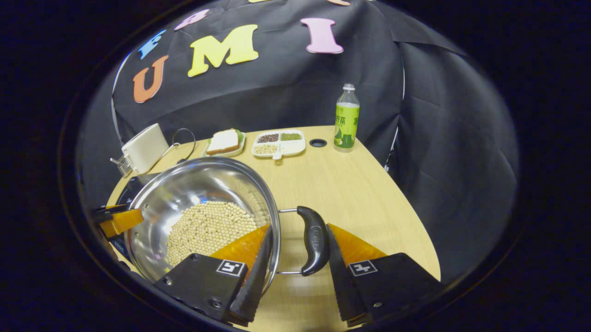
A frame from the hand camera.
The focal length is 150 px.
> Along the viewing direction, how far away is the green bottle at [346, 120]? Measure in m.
The camera is 0.346 m from the green bottle at [346, 120].
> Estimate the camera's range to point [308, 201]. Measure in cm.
Estimated at 27.8 cm.
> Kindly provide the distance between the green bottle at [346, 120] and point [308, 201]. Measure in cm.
Close to 24.7 cm.
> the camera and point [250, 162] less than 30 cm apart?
no
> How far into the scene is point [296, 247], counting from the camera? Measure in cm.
20.1 cm or so.
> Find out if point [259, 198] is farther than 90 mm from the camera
yes
